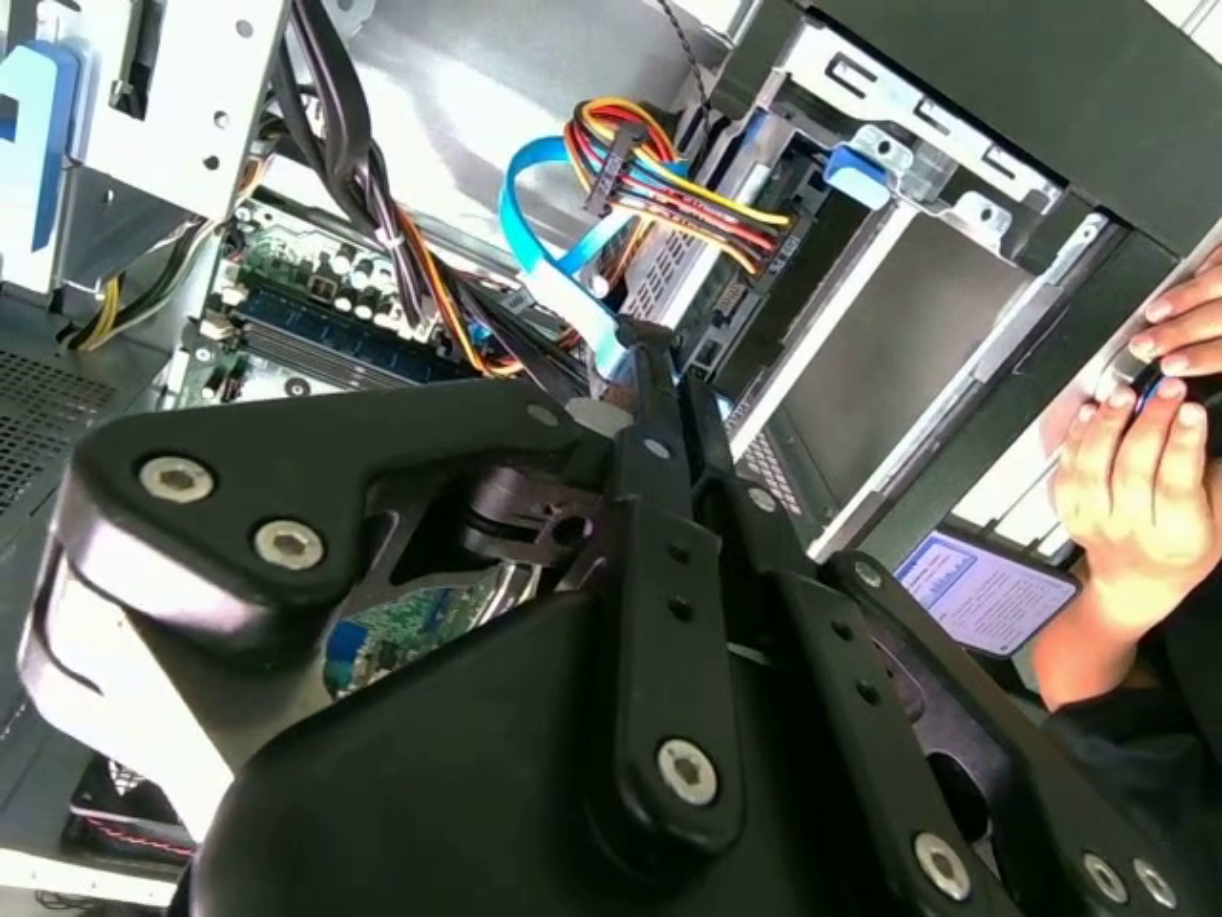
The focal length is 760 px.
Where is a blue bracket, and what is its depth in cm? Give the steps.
Position in the image: (41, 71)
Opposite edges: (40, 42), (40, 249)
Size in the image = 249 - 42 = 207 px
Actual size ≈ 4.5 cm
Distance = focal length * actual size / size in the image = 760 * 4.5 / 207 = 16.5 cm
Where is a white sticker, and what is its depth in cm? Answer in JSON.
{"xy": [986, 600], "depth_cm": 49.6}
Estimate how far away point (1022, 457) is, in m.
0.45
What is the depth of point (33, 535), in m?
0.26
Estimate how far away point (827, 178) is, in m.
0.19
